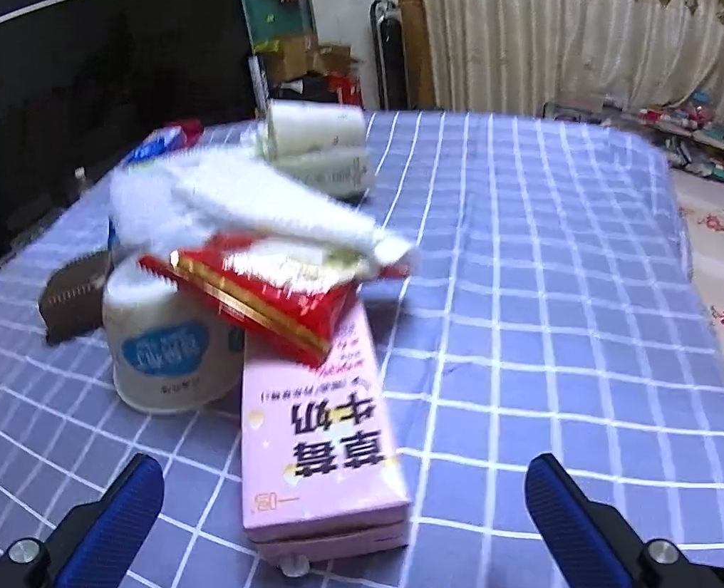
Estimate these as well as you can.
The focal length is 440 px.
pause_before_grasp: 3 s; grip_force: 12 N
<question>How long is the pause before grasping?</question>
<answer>The pause before grasping is 3 seconds.</answer>
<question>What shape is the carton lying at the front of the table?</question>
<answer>It is a long rectangular box.</answer>
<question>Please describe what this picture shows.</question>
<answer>A gripper's view of a cloth-covered surface with a milk carton, a shiny packet, a white tub and other items piled together, with a curtain in the background.</answer>
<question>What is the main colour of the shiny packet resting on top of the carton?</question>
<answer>Red, with some gold</answer>
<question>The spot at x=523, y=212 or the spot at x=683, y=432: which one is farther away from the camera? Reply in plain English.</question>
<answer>In terms of distance to the camera, between the spot at x=523, y=212 and the spot at x=683, y=432 the larger belongs to the spot at x=523, y=212.</answer>
